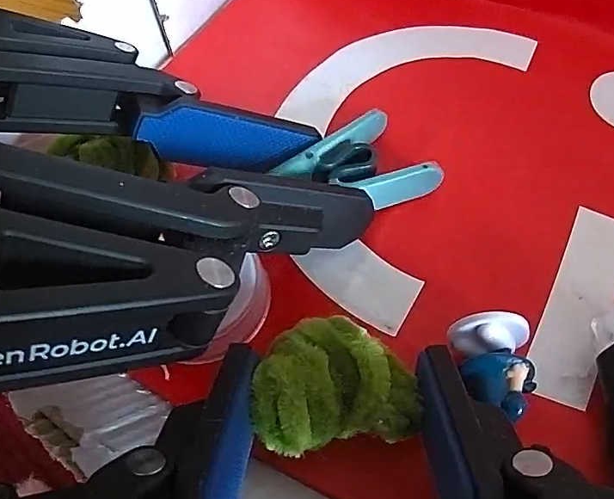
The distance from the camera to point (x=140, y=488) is 71 millimeters.
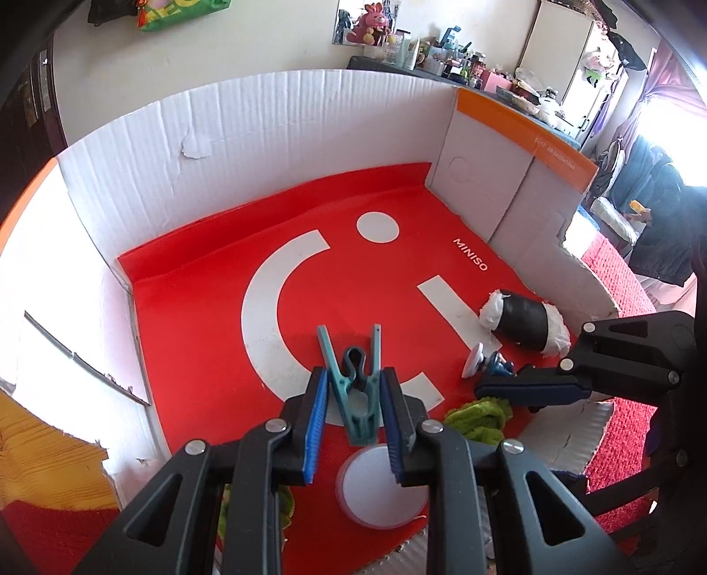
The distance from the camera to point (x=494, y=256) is 196 millimeters.
